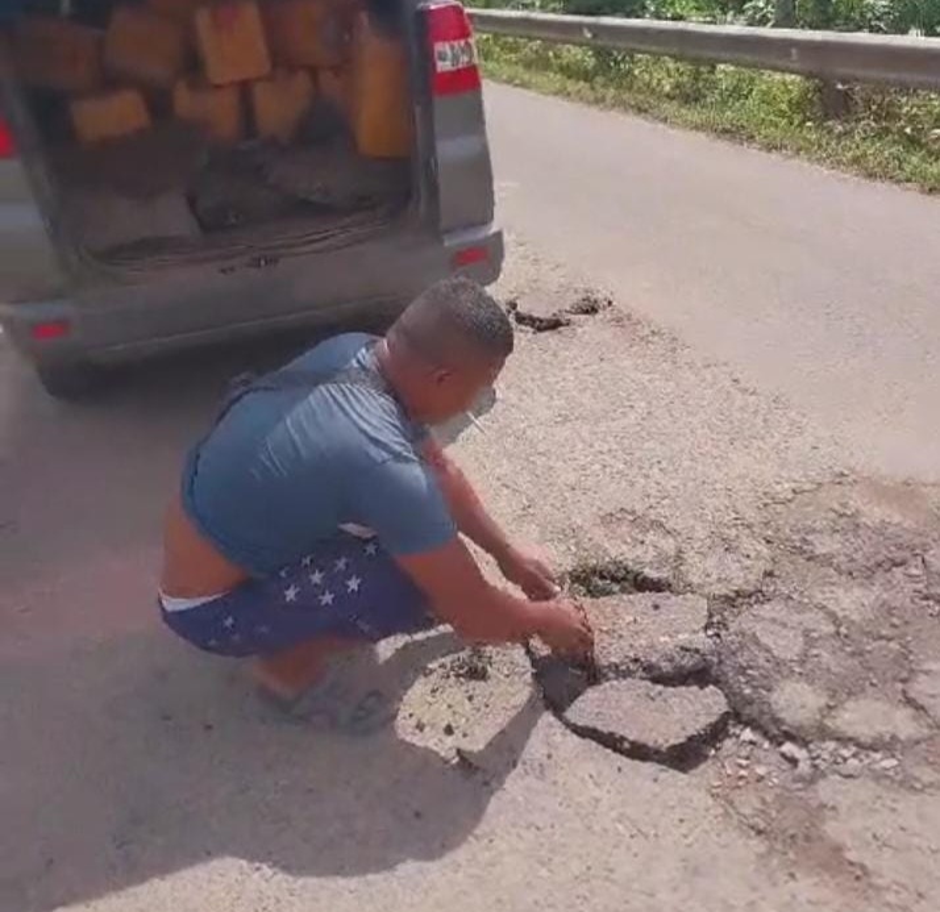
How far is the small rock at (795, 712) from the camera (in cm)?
288.3
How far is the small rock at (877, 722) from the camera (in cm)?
282.4
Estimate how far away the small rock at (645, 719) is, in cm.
288.5
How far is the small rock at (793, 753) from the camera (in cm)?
278.1
